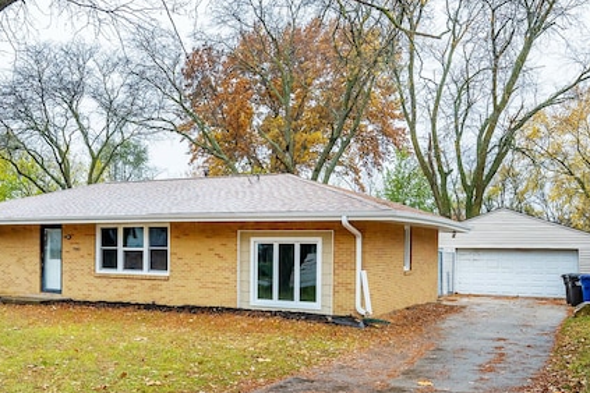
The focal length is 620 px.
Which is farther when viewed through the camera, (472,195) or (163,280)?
(472,195)

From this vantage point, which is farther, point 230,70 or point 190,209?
point 230,70

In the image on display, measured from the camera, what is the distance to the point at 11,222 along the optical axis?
17.4 m

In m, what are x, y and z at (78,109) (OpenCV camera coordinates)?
(-10.76, -4.34, 30.49)

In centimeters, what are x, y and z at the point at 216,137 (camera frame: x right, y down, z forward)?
(-367, -277, 2904)

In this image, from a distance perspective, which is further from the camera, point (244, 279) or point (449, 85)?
point (449, 85)

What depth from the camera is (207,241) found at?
15.4 meters

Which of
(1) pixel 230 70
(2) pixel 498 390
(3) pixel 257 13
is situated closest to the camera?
(2) pixel 498 390

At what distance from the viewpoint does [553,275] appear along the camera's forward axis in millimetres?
22990

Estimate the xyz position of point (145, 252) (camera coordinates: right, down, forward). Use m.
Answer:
(-3.93, 1.49, 16.18)

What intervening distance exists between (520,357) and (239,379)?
479cm

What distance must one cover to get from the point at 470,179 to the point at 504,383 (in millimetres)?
25323

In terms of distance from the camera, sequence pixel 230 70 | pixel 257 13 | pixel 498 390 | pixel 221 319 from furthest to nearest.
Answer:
pixel 230 70 → pixel 257 13 → pixel 221 319 → pixel 498 390

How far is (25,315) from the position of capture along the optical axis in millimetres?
14418

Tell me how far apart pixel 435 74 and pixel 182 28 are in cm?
2300

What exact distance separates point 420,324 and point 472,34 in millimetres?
14466

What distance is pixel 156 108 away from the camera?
92.5 ft

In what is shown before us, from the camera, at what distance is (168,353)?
31.0 ft

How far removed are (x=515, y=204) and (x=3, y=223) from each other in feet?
97.8

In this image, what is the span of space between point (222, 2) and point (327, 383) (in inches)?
594

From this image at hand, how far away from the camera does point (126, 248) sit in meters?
16.5

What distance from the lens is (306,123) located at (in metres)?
28.8

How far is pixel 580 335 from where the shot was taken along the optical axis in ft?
38.1
